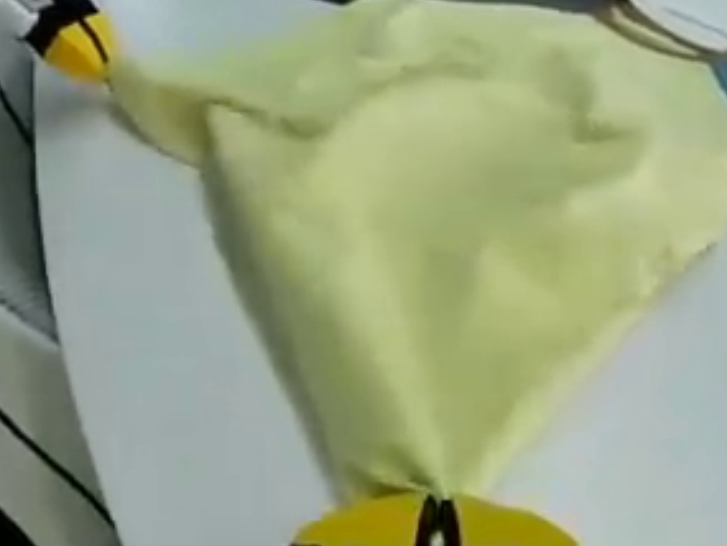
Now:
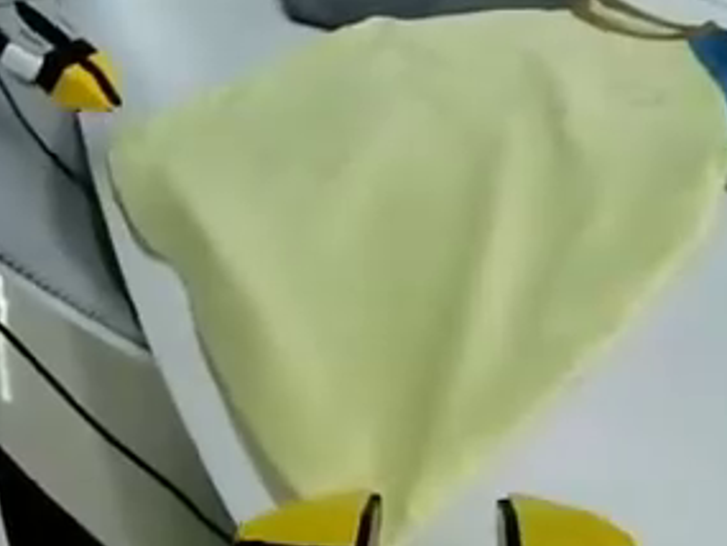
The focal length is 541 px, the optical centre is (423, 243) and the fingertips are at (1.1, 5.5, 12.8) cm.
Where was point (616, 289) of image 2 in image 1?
[620, 295]
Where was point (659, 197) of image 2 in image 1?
[670, 211]
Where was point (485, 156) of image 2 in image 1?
[500, 147]
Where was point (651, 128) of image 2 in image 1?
[668, 143]
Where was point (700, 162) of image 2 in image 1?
[714, 183]
